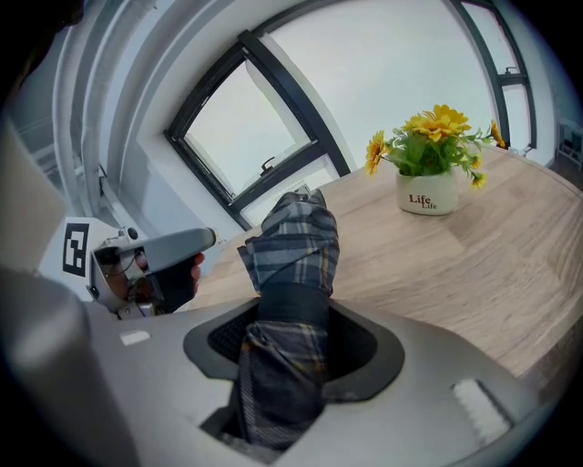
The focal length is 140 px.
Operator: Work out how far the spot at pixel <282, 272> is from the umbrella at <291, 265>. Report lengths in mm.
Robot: 7 mm.
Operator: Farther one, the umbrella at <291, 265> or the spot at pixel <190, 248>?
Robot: The spot at pixel <190, 248>.
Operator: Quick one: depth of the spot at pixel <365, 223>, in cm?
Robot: 28.8 cm.
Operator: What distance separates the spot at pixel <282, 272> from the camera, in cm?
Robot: 9.0 cm.
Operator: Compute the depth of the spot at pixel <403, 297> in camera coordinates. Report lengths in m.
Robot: 0.142 m.
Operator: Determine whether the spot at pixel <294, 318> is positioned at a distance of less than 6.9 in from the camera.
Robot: Yes.
